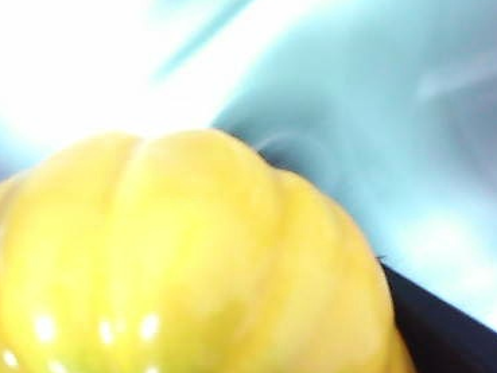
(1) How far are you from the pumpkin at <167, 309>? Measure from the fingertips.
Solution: 4.4 centimeters
